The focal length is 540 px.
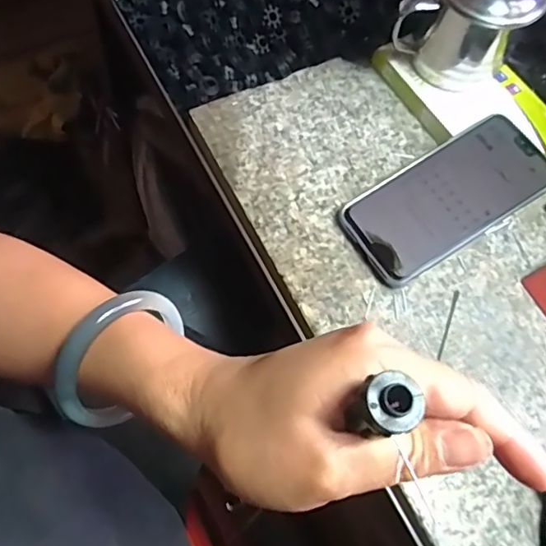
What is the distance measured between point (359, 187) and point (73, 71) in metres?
1.04

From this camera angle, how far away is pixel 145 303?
259mm

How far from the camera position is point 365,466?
0.18 meters

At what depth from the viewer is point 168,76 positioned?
460 millimetres

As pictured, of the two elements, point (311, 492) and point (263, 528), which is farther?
point (263, 528)

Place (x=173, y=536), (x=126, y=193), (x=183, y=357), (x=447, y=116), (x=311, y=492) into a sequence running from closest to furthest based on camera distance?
(x=311, y=492), (x=183, y=357), (x=173, y=536), (x=447, y=116), (x=126, y=193)

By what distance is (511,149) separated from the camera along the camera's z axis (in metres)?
0.42

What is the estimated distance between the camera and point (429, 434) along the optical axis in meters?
0.19

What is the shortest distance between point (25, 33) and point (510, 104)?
3.118 feet

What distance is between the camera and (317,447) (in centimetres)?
18.0

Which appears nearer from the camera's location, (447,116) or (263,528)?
(447,116)

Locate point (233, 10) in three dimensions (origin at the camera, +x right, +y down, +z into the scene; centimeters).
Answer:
(-3.4, -22.8, 45.9)

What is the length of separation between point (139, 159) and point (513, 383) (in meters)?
0.66

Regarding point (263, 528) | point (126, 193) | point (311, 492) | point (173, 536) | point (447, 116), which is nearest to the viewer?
point (311, 492)

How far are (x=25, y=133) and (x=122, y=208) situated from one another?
0.45 m

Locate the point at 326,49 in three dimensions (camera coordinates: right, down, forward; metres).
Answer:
(0.048, -0.201, 0.481)

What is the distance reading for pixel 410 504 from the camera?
0.35 metres

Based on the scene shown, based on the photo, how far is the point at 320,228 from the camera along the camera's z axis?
0.42 meters

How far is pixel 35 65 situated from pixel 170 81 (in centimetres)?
86.8

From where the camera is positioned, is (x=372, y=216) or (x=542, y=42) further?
(x=542, y=42)

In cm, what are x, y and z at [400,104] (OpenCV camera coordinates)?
(11.2, -14.8, 47.3)

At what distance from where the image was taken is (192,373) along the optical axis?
0.717 feet

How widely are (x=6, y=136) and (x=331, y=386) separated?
1303 millimetres
